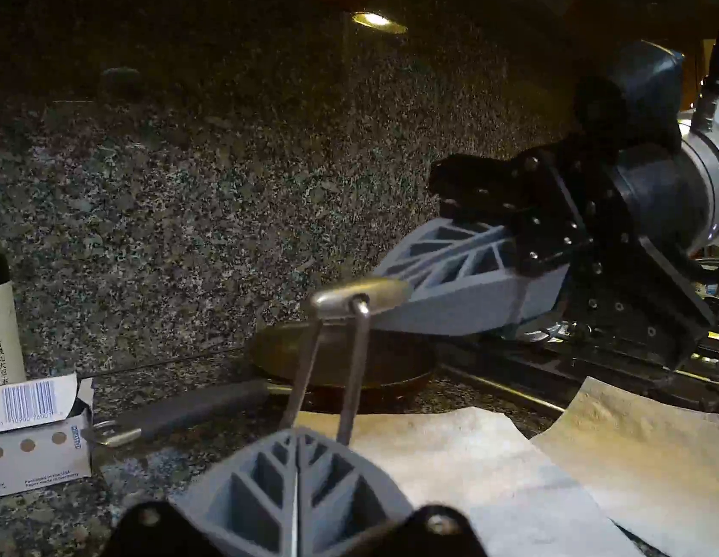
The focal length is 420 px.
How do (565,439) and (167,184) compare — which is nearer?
(565,439)

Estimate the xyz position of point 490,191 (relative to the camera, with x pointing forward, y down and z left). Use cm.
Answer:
(20.0, -4.0, -6.1)

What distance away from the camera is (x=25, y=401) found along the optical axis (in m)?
0.215

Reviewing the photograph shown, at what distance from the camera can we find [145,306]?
0.438 metres

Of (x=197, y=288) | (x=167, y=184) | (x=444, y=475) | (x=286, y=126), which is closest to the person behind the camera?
(x=444, y=475)

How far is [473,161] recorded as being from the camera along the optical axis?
0.721ft

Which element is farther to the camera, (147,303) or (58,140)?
(147,303)

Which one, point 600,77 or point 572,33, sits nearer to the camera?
point 600,77

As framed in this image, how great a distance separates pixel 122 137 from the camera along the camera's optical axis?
39.7 cm

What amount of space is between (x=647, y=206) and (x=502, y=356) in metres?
0.356

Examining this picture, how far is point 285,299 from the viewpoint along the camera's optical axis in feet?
1.866

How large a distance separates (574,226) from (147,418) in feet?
0.758

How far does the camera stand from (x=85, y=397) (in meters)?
0.252

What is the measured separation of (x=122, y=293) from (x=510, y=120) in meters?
0.805

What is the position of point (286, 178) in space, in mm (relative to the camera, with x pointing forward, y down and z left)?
(542, -132, 91)

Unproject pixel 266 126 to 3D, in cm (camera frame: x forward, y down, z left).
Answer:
(51.1, -19.0, 11.0)

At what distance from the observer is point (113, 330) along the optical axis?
0.416 metres

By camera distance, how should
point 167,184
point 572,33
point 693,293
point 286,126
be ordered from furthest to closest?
point 572,33, point 286,126, point 167,184, point 693,293

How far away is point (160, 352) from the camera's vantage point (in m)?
0.455

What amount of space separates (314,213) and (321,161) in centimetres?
7.2

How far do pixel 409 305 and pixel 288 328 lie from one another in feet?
1.244

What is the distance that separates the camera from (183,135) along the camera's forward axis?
44.2 cm

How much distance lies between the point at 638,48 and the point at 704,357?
602 millimetres
